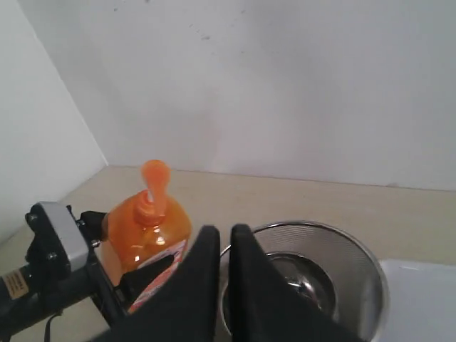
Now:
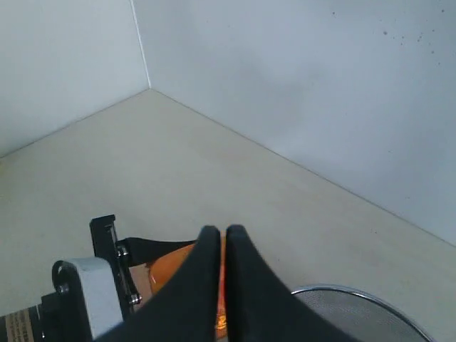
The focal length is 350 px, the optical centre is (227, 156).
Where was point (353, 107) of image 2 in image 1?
[251, 110]
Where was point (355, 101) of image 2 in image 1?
[250, 105]
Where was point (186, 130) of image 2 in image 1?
[141, 181]
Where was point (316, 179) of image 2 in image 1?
[253, 180]
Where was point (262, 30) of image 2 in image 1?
[171, 79]
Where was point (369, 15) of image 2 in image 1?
[231, 42]
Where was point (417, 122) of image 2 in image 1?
[292, 103]
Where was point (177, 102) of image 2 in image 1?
[130, 164]
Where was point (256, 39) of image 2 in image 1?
[170, 87]
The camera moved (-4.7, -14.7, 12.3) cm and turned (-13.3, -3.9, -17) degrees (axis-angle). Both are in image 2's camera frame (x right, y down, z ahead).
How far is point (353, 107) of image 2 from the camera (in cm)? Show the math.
Match in image 1: (251, 110)
Lens distortion: small
Without the rotation = (251, 110) rotated by (13.3, 3.9, 17) degrees = (303, 37)
Parallax in y = 37 − 107 = -70 px
Pixels from centre = 37 − 156 = -119 px
Depth = (focal length × move down − pixels from centre × move ahead) ÷ parallax = (350 × (-14.7) − (-119) × 12.3) ÷ (-70) = (-5145 − (-1463.7)) ÷ (-70) = -3681.3 ÷ (-70) = 52.6 cm
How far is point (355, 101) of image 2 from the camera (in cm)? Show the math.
Match in image 1: (250, 105)
Lens distortion: small
Without the rotation = (250, 105) rotated by (13.3, 3.9, 17) degrees = (303, 31)
Parallax in y = 31 − 101 = -70 px
Pixels from centre = 31 − 156 = -125 px
Depth = (focal length × move down − pixels from centre × move ahead) ÷ parallax = (350 × (-14.7) − (-125) × 12.3) ÷ (-70) = (-5145 − (-1537.5)) ÷ (-70) = -3607.5 ÷ (-70) = 51.5 cm
